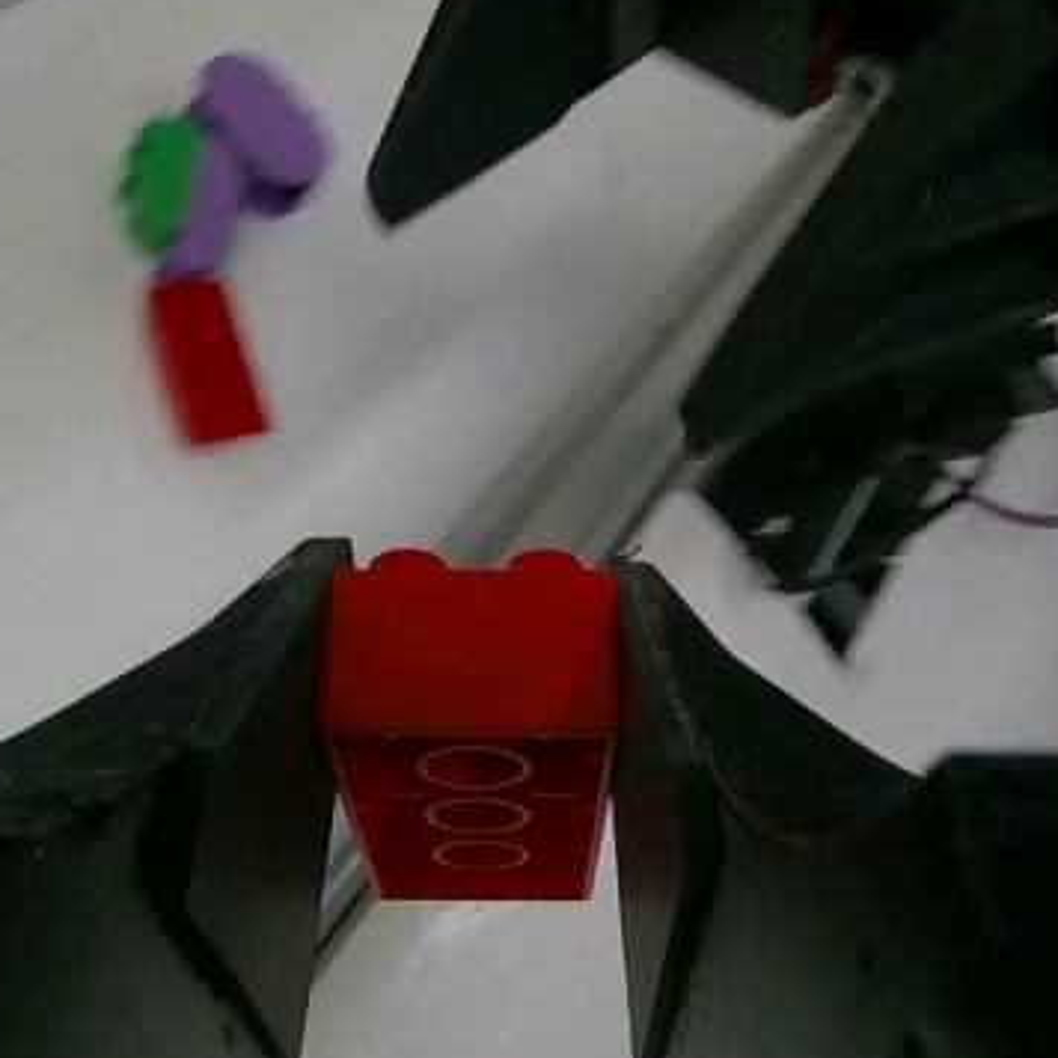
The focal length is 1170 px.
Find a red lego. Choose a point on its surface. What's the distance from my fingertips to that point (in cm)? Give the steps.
Where the fingertips would meet: pixel (475, 578), depth ≈ 14.9 cm
Red lego: pixel (209, 378), depth ≈ 43.2 cm
Ahead = object depth − fingertip depth = 43.2 − 14.9 = 28.3 cm
Right of the fingertips ≈ -11.0 cm
Down from the fingertips ≈ -4.2 cm
Straight-line distance = √(ahead² + right² + down²) = √(28.3² + (-11.0)² + (-4.2)²) = 30.7 cm
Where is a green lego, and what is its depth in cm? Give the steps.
Pixel: (161, 156)
Opposite edges: (142, 246), (172, 115)
Span in pixels = √((172 − 142)² + (246 − 115)²) = 134 px
Physical span ≈ 5.2 cm
Distance = focal length × physical span / span in pixels = 1170 × 5.2 / 134 = 45.4 cm
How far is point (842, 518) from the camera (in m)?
0.581
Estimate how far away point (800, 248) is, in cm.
17.2
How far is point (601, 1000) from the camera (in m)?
0.452
